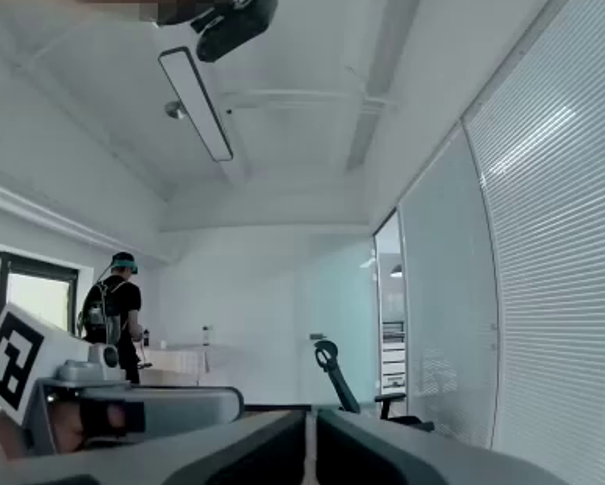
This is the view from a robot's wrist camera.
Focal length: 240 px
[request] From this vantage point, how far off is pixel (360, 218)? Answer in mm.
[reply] 3413 mm
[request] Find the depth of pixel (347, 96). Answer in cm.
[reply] 214.5 cm
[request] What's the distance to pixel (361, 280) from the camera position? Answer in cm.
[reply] 310.9 cm
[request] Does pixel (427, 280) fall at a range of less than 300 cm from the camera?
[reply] Yes
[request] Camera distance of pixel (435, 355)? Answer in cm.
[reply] 142.7 cm
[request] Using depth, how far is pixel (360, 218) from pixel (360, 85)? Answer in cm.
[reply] 174.6 cm
